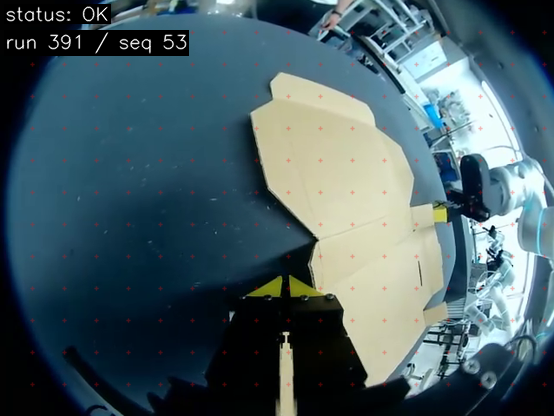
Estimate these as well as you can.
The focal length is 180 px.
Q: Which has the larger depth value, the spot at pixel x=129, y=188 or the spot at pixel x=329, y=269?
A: The spot at pixel x=329, y=269
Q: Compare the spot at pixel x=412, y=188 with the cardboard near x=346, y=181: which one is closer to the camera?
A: The cardboard near x=346, y=181
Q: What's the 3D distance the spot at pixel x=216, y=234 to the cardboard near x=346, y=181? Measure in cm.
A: 13.0 cm
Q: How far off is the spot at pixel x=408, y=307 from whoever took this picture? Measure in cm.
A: 17.8 cm
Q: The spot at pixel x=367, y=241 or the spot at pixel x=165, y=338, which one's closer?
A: The spot at pixel x=165, y=338
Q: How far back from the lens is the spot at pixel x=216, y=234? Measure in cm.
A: 10.7 cm
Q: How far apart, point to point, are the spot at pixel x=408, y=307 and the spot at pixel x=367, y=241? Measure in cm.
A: 14.3 cm
